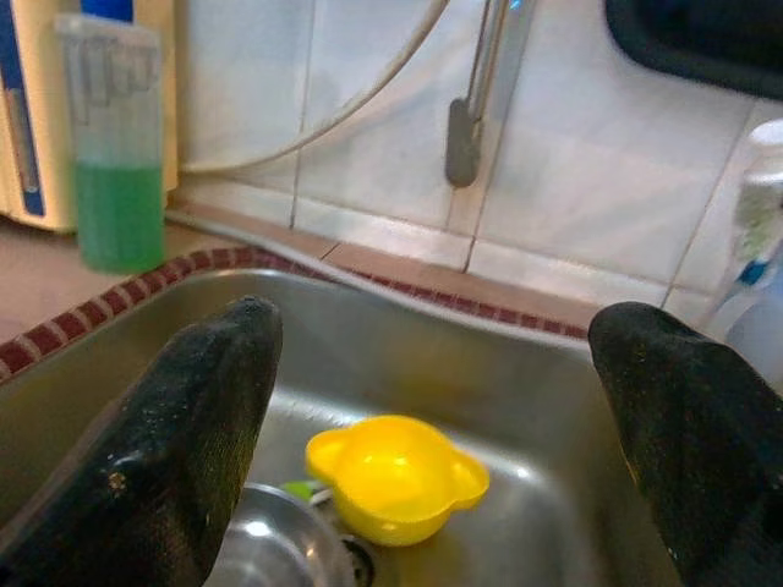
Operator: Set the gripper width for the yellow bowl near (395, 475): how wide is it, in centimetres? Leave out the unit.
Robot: 10.9
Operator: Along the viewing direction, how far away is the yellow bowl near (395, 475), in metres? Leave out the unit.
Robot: 0.402
